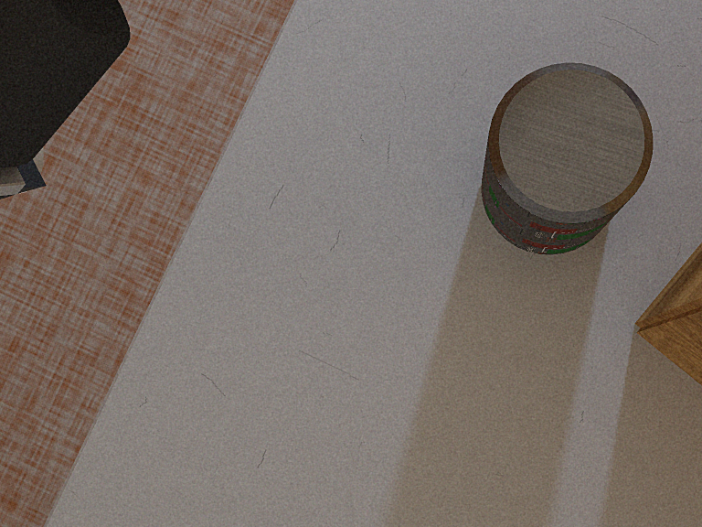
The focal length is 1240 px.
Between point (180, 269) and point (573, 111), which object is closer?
point (573, 111)

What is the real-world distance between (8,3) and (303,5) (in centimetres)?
33.7

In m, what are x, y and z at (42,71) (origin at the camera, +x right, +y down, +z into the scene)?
(-0.079, -0.049, 0.316)

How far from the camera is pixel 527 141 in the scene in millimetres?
498

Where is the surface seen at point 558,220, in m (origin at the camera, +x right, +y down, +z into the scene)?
(0.083, -0.017, 0.497)

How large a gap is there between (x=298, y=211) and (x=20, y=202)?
975 mm

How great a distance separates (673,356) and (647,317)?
29mm

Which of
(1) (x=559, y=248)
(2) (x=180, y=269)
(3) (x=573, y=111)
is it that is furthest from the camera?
(2) (x=180, y=269)

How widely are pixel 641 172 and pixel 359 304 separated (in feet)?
0.579

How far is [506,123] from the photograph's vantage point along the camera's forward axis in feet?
1.640

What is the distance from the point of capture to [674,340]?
54.8 cm

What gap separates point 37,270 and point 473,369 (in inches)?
39.58

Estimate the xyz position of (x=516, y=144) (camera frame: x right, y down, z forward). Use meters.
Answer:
(0.067, -0.048, 0.499)

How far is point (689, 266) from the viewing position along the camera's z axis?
1.876 feet

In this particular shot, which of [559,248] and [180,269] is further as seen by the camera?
[180,269]

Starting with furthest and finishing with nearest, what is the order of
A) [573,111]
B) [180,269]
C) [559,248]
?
[180,269] > [559,248] > [573,111]

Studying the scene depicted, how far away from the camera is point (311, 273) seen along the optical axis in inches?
24.53

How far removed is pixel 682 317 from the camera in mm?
489

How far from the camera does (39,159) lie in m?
0.428

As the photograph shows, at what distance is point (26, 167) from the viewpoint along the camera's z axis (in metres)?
0.363

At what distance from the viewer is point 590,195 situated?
1.621 feet

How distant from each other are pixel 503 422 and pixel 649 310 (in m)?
0.089
